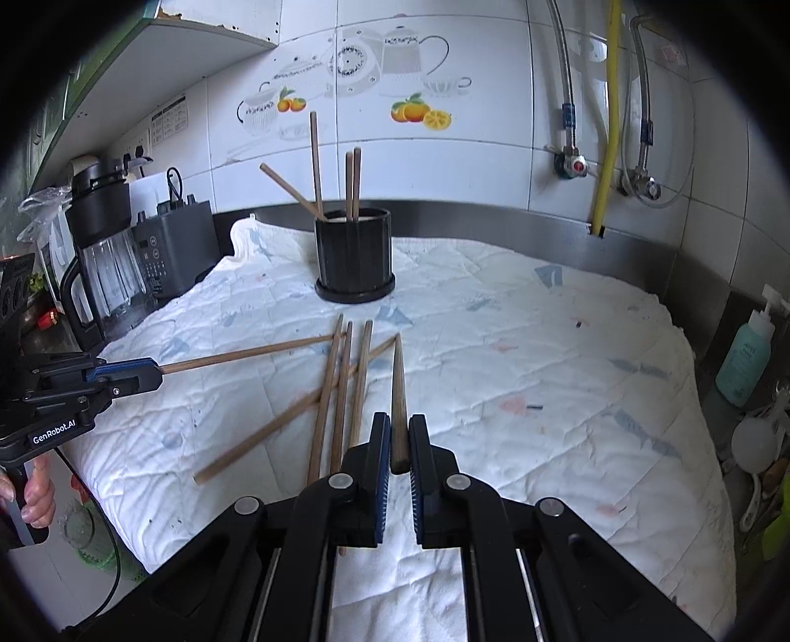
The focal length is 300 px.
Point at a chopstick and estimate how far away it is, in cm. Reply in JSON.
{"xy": [314, 469], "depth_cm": 18.6}
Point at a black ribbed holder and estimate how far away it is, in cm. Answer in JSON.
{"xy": [355, 253], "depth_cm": 36.3}
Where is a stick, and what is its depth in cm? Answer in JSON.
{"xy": [267, 170], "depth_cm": 27.2}
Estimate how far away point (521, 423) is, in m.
0.217
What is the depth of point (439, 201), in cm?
45.3
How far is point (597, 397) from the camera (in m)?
0.234
